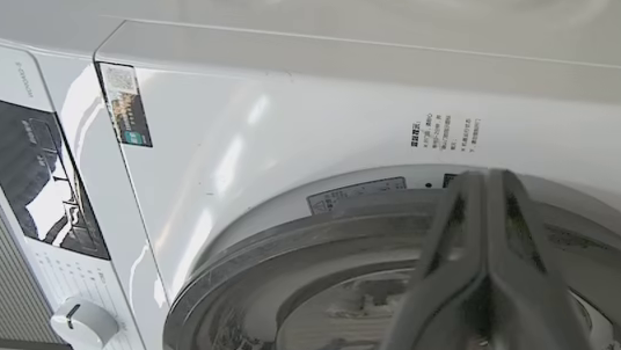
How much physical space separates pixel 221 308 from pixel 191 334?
0.04m

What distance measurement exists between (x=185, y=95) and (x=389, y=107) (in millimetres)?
141

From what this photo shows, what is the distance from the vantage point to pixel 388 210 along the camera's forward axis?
0.41 metres

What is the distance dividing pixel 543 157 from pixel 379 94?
131 millimetres

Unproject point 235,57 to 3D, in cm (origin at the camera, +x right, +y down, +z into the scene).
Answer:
(-5.0, -8.2, 42.1)

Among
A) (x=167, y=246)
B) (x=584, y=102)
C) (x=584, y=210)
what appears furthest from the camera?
(x=167, y=246)

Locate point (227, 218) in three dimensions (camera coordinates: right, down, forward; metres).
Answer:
(-0.063, 0.035, 0.500)

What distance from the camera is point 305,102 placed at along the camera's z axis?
413mm

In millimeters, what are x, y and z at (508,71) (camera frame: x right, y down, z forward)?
(141, -76, 398)

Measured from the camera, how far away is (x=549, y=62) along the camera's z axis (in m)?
0.40

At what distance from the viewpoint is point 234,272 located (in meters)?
0.46

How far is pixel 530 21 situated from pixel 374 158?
0.18m

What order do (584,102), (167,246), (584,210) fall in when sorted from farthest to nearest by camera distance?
1. (167,246)
2. (584,210)
3. (584,102)

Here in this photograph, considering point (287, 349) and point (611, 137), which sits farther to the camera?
point (287, 349)

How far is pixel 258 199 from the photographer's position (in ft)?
1.58

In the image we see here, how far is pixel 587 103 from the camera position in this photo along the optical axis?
366 millimetres

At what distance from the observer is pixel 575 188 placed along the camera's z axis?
41.3 cm

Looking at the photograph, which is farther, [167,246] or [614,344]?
[167,246]

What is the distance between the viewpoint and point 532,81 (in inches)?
15.14

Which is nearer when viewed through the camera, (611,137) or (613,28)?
(611,137)

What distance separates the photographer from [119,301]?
609 mm

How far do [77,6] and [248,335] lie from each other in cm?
30.5

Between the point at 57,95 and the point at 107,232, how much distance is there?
0.13 metres
